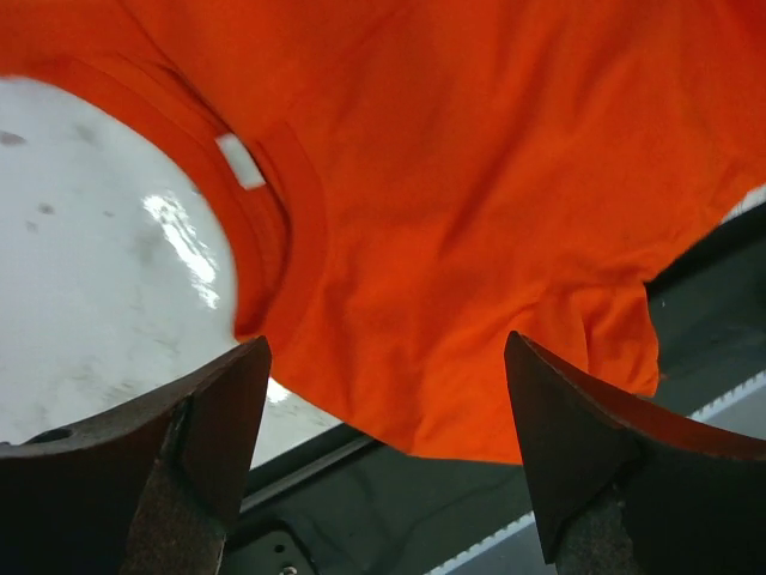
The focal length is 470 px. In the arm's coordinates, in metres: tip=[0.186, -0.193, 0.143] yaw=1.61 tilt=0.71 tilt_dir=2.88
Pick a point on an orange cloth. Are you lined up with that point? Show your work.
Orange cloth: at (485, 167)
Where the gripper would land if lowered vertically: (333, 277)
Gap right in the picture ≈ 0.092 m
Gap up in the picture ≈ 0.061 m
Picture right, in the arm's axes = (cos(yaw), sin(yaw)) = (cos(1.61), sin(1.61)) = (-0.039, 0.999)
Picture up, in the arm's axes = (-sin(yaw), cos(yaw)) = (-0.999, -0.039)
Move = gap right * picture right + gap up * picture up = 0.092 * (-0.039, 0.999) + 0.061 * (-0.999, -0.039) = (-0.065, 0.090) m
Target = tip + move = (0.186, -0.193) + (-0.065, 0.090) = (0.121, -0.103) m
Length of the move = sqrt((-0.065)^2 + 0.090^2) = 0.111 m
Lined up (within 0.02 m)? 0.111 >= 0.02, so no
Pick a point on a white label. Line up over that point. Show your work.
White label: at (235, 152)
Where the gripper would land if lowered vertically: (333, 277)
Gap right in the picture ≈ -0.048 m
Gap up in the picture ≈ 0.069 m
Picture right, in the arm's axes = (cos(yaw), sin(yaw)) = (cos(1.61), sin(1.61)) = (-0.039, 0.999)
Picture up, in the arm's axes = (-sin(yaw), cos(yaw)) = (-0.999, -0.039)
Move = gap right * picture right + gap up * picture up = -0.048 * (-0.039, 0.999) + 0.069 * (-0.999, -0.039) = (-0.067, -0.051) m
Target = tip + move = (0.186, -0.193) + (-0.067, -0.051) = (0.119, -0.244) m
Length of the move = sqrt((-0.067)^2 + (-0.051)^2) = 0.084 m
Lined up already (within 0.02 m)? 0.084 >= 0.02, so no
